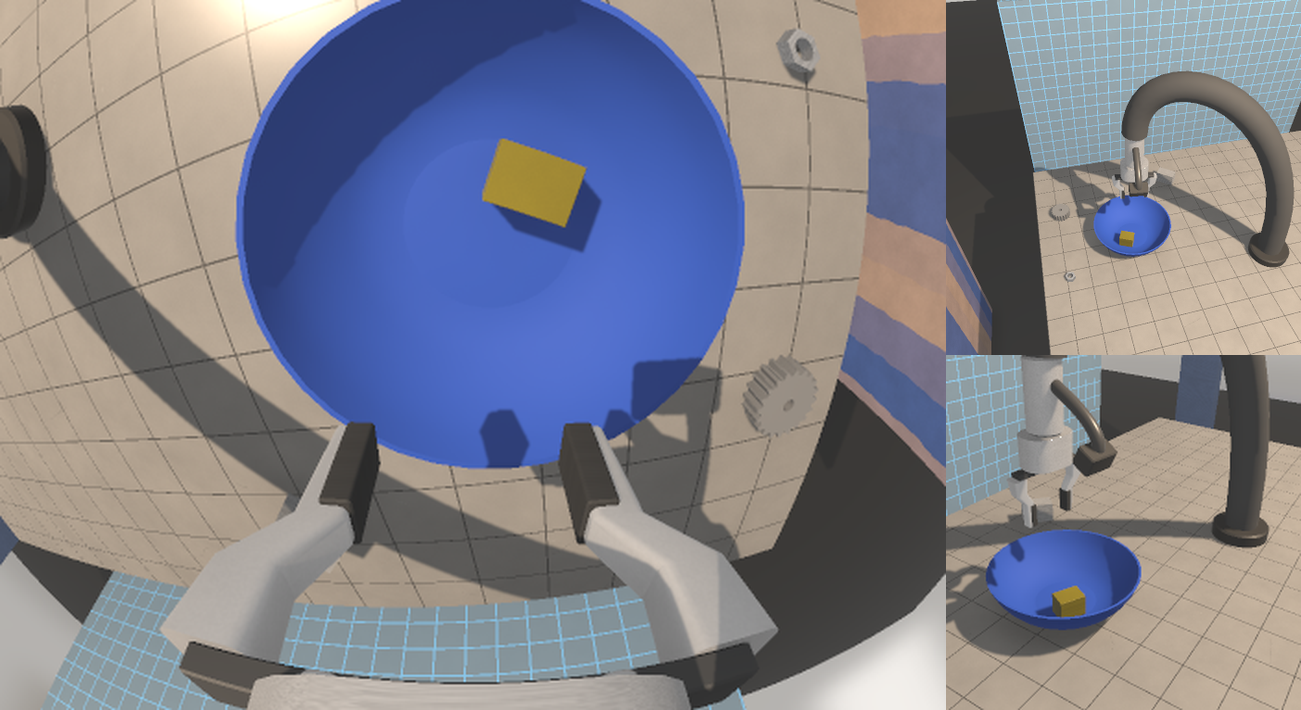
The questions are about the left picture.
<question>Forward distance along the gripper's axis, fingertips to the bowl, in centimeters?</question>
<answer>Approximately 10.3cm.</answer>
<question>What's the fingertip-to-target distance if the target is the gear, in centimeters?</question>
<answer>20.1cm from the fingertips.</answer>
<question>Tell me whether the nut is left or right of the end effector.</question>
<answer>From what I can see, right.</answer>
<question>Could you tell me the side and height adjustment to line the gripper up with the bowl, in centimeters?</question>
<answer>Correction is 0.0cm to the right and 1.2cm up.</answer>
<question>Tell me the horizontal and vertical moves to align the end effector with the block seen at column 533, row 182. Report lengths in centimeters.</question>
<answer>Needs 2.3cm to the right and 5.7cm up to point at the block seen at column 533, row 182.</answer>
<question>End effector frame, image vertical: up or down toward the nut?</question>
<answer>Nudge it up.</answer>
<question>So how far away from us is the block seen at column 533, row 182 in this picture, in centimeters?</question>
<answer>I'd estimate 14.6cm.</answer>
